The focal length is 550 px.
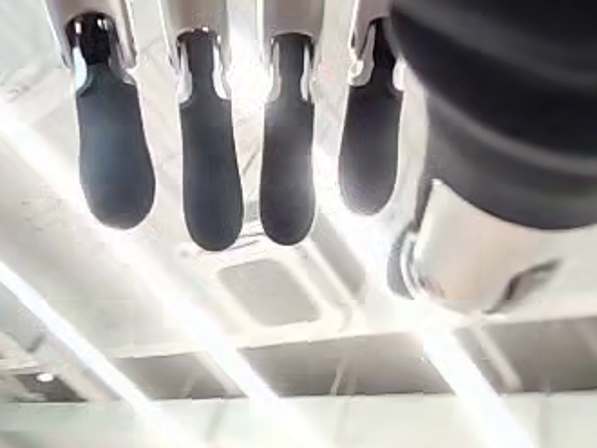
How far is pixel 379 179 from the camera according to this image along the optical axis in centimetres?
14.8

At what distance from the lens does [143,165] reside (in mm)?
127

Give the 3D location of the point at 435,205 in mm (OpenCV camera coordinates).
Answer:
(31, -5, 129)

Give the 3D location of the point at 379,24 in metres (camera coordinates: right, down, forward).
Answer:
(0.018, -0.045, 0.122)

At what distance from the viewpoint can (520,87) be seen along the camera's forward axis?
56 millimetres

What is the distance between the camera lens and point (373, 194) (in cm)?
15.0

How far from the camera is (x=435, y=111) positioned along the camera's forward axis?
6.2 cm

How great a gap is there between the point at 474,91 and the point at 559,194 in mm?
18

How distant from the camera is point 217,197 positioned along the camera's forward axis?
144 mm

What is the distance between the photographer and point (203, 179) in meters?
0.14

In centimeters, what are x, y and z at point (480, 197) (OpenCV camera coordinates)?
(3.0, -0.5, 9.2)

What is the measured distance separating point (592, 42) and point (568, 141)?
0.39 inches

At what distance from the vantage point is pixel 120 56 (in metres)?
0.12

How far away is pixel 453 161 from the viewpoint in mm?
68
